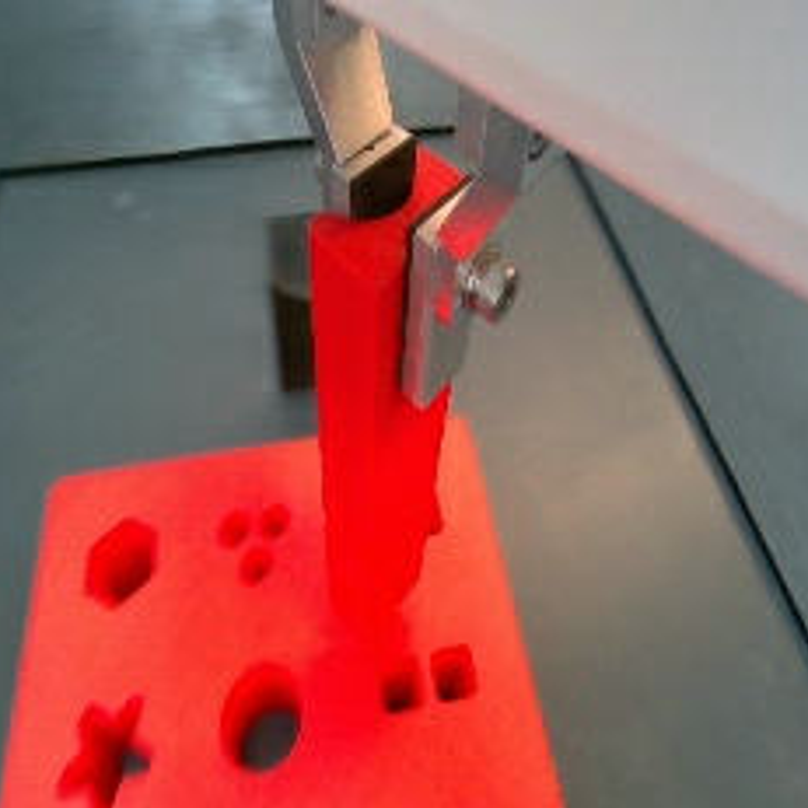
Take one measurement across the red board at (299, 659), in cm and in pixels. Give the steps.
True size ≈ 22.8 cm
Edges: (26, 659), (522, 659)
Size in pixels = 522 - 26 = 496 px
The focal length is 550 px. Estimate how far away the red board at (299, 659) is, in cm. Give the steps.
Depth = focal length * true size / size in pixels = 550 * 22.8 / 496 = 25.3 cm
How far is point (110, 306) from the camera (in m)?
0.424
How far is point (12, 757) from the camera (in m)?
0.230
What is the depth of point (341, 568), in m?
0.213
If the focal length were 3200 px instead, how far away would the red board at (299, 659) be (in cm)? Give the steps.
Depth = focal length * true size / size in pixels = 3200 * 22.8 / 496 = 147.1 cm
